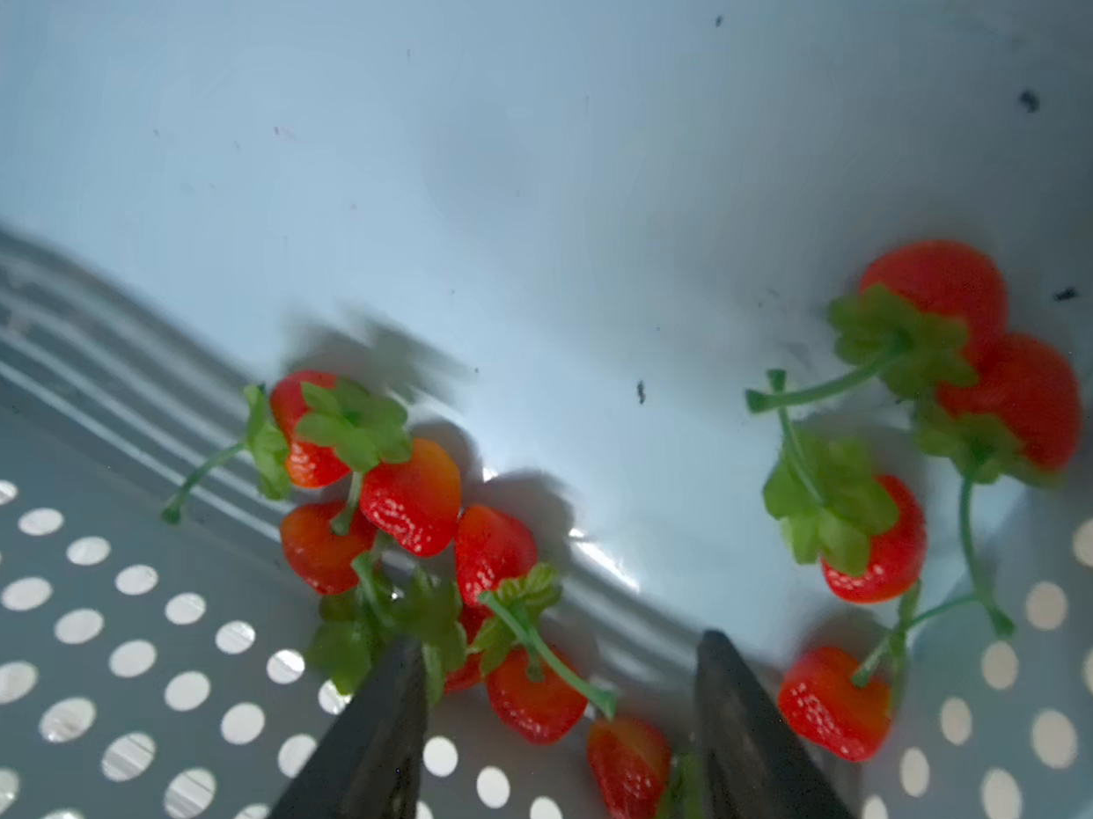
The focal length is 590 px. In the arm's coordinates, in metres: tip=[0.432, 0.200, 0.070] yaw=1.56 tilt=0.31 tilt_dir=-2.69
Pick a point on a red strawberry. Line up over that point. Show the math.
Red strawberry: at (630, 756)
Going straight down, the gripper lands at: (572, 514)
Offset right in the image ~ 0.016 m
Offset up in the image ~ -0.054 m
Image right, in the arm's axes = (cos(yaw), sin(yaw)) = (cos(1.56), sin(1.56)) = (0.011, 1.000)
Image up, in the arm's axes = (-sin(yaw), cos(yaw)) = (-1.000, 0.011)
Move = offset right * image right + offset up * image up = 0.016 * (0.011, 1.000) + (-0.054) * (-1.000, 0.011) = (0.054, 0.015) m
Goal = tip + move = (0.432, 0.200) + (0.054, 0.015) = (0.486, 0.215) m
Distance to move = sqrt(0.054**2 + 0.015**2) = 0.056 m
Lined up before the move (within 0.02 m)? 0.056 >= 0.02, so no
